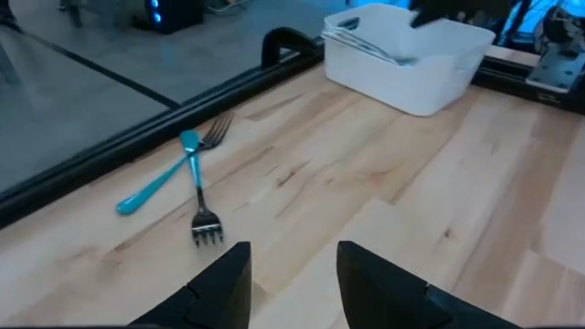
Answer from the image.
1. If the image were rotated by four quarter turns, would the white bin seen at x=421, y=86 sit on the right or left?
Right
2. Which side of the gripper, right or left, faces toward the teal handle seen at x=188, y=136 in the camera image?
Left
